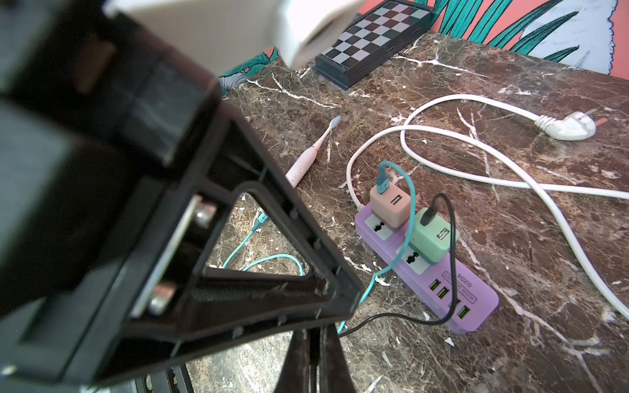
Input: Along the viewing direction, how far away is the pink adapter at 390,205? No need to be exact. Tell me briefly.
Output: About 23 cm.
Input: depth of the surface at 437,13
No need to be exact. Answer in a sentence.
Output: It's about 47 cm away.
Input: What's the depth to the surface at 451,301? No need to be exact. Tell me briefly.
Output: About 21 cm.
